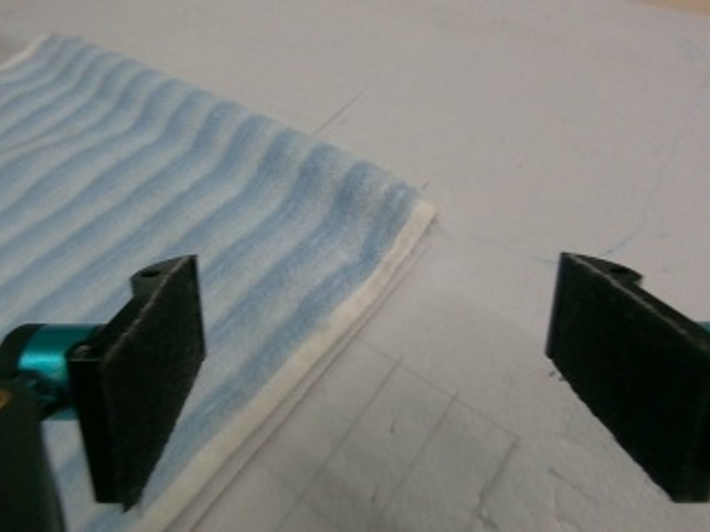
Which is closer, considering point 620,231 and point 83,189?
point 620,231

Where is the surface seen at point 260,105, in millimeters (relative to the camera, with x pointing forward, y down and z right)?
(238, -80, -47)

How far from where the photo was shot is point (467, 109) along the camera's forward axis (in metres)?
0.228

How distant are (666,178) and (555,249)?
6.1 centimetres

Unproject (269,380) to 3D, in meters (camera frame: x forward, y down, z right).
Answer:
(0.149, 0.036, -0.027)

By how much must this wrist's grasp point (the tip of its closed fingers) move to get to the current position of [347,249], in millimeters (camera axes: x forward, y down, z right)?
(67, -13, -5)

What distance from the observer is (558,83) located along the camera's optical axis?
238 millimetres

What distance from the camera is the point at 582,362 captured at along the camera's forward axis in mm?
92

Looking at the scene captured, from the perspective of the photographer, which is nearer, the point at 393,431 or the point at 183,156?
the point at 393,431

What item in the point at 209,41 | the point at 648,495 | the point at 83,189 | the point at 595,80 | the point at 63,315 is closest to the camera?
the point at 648,495

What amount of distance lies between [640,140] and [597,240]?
6.4 cm

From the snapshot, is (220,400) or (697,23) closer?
(220,400)

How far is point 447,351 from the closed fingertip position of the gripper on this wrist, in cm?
5.3

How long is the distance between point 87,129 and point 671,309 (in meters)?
0.250

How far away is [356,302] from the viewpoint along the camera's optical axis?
0.542 feet

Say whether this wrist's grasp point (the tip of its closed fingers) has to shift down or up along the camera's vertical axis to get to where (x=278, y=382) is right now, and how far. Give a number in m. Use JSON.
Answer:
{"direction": "down", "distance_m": 0.030}

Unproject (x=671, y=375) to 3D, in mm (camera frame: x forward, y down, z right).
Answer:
(72, 16, 45)

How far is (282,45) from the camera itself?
0.272 m

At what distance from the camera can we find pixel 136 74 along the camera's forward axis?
0.252 meters

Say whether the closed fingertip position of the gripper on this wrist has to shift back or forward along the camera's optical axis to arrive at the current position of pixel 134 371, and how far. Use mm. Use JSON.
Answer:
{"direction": "back", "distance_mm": 40}

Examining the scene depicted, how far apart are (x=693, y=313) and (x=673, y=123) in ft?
0.331

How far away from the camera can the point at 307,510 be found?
127 mm

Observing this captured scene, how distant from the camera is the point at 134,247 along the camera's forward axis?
0.184 m

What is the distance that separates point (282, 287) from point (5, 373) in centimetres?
10.6

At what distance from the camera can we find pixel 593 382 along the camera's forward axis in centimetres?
8.9

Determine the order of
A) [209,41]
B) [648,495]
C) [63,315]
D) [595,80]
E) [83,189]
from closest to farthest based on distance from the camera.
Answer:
[648,495]
[63,315]
[83,189]
[595,80]
[209,41]

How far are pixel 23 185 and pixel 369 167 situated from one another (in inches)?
6.10
